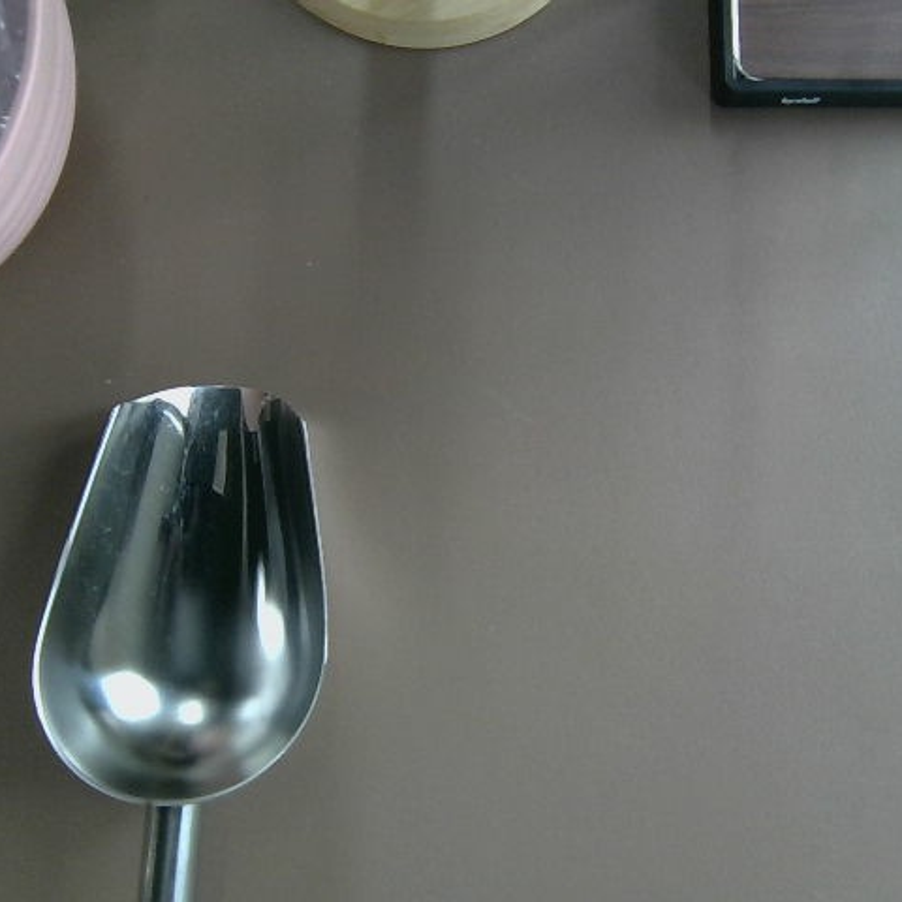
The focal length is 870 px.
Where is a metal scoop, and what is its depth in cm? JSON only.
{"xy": [183, 643], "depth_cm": 31.1}
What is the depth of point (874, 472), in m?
0.360
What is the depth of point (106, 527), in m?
0.308
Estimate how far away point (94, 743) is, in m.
0.295
